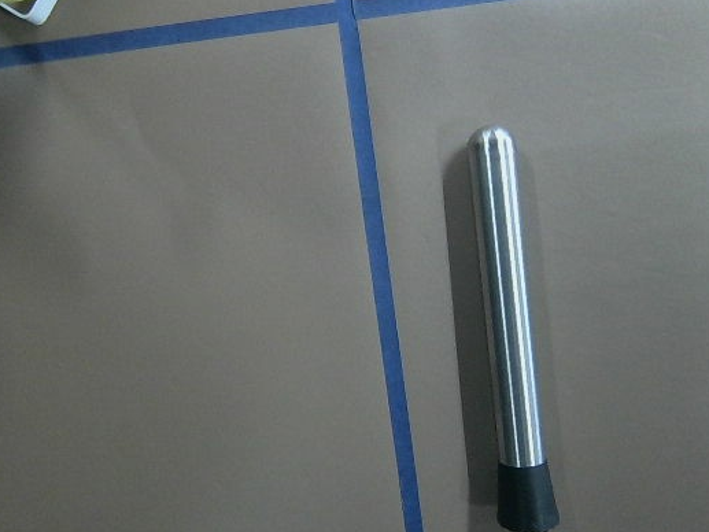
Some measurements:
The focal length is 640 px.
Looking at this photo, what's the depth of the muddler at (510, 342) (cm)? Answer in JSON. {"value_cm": 32.4}
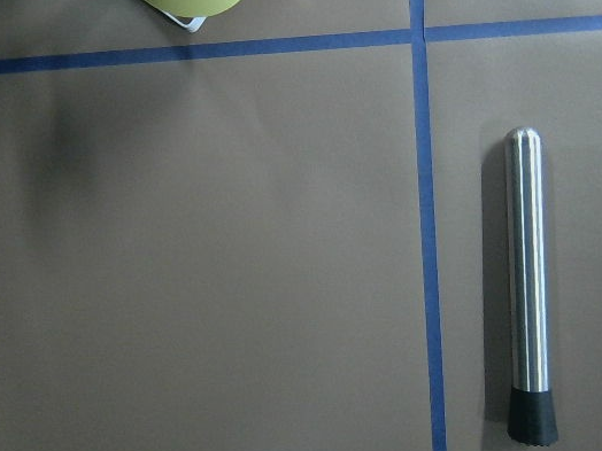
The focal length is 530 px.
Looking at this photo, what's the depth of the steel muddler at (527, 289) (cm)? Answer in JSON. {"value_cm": 34.6}
